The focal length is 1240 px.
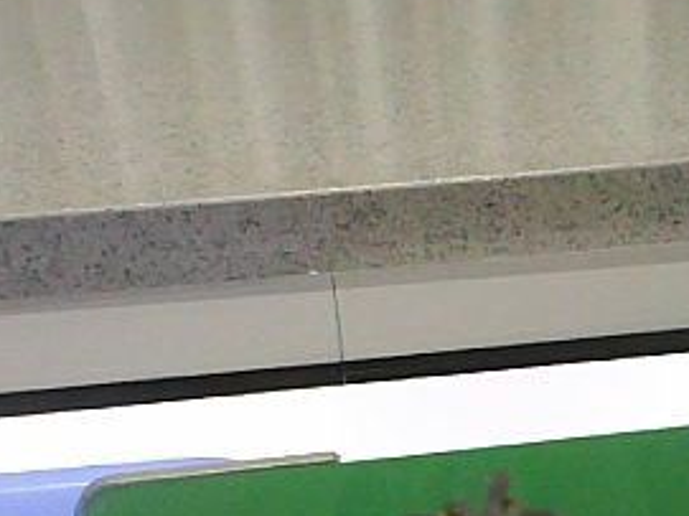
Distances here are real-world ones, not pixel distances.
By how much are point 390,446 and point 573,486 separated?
0.17 metres

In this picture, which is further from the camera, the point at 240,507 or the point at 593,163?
the point at 593,163

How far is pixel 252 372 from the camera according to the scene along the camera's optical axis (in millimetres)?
584

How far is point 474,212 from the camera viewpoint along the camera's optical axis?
544mm

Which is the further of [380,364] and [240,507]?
[380,364]

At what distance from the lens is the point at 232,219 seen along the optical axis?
0.55 meters

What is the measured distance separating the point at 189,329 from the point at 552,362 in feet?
0.55

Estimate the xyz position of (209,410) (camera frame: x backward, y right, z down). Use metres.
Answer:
(-0.565, -0.060, 0.068)

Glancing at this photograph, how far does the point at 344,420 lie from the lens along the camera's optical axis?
1.771 feet

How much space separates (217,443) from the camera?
53.5 centimetres

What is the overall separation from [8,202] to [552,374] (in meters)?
0.25

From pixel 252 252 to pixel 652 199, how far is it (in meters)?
0.18

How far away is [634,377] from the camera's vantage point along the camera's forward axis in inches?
21.32

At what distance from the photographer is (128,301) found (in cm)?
56.7

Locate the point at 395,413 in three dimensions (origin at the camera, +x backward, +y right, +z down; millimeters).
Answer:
(-541, 22, 68)

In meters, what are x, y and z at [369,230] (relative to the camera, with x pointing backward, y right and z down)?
(-0.548, 0.011, -0.012)

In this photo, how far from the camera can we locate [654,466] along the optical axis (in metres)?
0.36

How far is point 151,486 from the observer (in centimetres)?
38.0

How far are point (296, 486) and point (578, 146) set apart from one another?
0.26 meters
